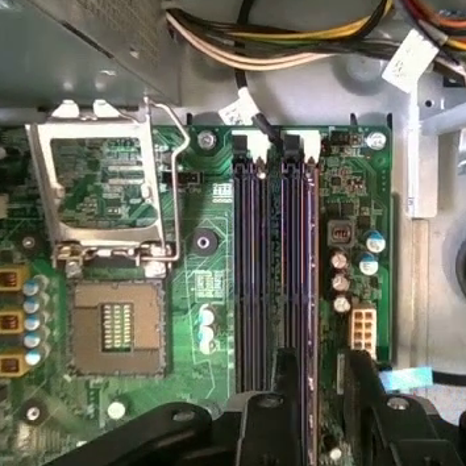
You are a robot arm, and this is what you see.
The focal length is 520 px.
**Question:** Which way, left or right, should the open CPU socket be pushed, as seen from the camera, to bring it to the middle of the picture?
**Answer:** right

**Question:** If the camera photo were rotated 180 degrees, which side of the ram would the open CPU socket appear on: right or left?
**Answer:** right

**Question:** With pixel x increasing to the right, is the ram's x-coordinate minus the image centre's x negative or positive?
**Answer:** positive

